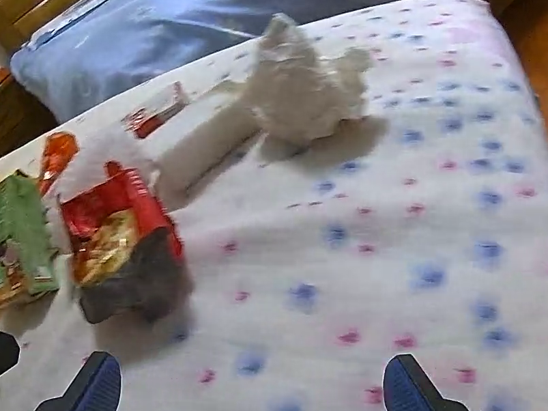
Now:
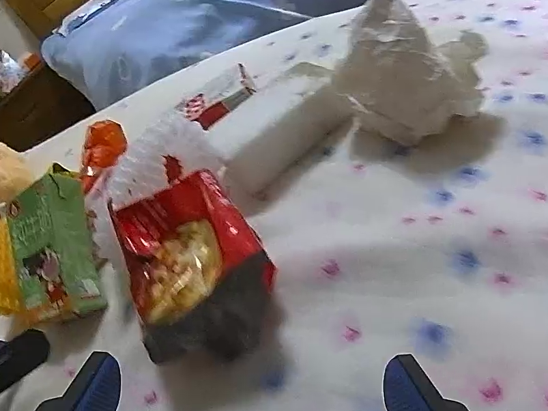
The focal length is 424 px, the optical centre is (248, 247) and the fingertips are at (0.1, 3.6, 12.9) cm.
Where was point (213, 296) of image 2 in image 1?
[130, 265]
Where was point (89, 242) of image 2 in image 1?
[44, 235]
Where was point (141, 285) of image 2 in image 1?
[78, 258]
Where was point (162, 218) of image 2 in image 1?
[99, 207]
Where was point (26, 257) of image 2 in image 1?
out of view
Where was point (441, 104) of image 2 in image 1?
[327, 111]
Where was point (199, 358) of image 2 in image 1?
[127, 320]
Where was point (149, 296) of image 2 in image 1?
[83, 267]
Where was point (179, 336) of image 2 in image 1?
[109, 301]
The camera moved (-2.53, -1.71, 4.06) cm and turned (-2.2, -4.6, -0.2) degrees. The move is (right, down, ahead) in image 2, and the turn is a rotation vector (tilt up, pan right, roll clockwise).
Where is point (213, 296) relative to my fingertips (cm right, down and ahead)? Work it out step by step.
Same point in image 1: (130, 265)
Lens distortion: small
Corrected for the turn = (130, 265) rotated by (2.2, 4.6, 0.2) degrees = (166, 248)
Parallax in y = 248 − 296 = -48 px
Pixels from centre = 248 − 247 = 1 px
Depth = (focal length × move down − pixels from centre × move ahead) / parallax = (424 × (-1.71) − 1 × 4.06) / (-48) = (-725.04 − 4.06) / (-48) = -729.1 / (-48) = 15.2 cm
Right of the camera = (x − centre x) × depth / focal length = (213 − 248) × 15.2 / 424 = -1.3 cm
Down from the camera = (y − centre y) × depth / focal length = (296 − 247) × 15.2 / 424 = 1.8 cm
From the fingertips = (right, down, depth) − fingertips = (-1.3, 1.8, 15.2) − (0.1, 3.6, 12.9) = (-1.4, -1.8, 2.3) cm
Between the fingers? no
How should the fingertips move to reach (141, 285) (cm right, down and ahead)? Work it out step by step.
Same point in image 1: (78, 258)
Lens distortion: small
Corrected for the turn = (78, 258) rotated by (2.2, 4.6, 0.2) degrees = (116, 241)
Parallax in y = 241 − 285 = -44 px
Pixels from centre = 241 − 247 = -6 px
Depth = (focal length × move down − pixels from centre × move ahead) / parallax = (424 × (-1.71) − (-6) × 4.06) / (-44) = (-725.04 − (-24.36)) / (-44) = -700.68 / (-44) = 15.9 cm
Right of the camera = (x − centre x) × depth / focal length = (141 − 248) × 15.9 / 424 = -4.0 cm
Down from the camera = (y − centre y) × depth / focal length = (285 − 247) × 15.9 / 424 = 1.4 cm
From the fingertips = (right, down, depth) − fingertips = (-4.0, 1.4, 15.9) − (0.1, 3.6, 12.9) = (-4.1, -2.2, 3.0) cm
Between the fingers? no
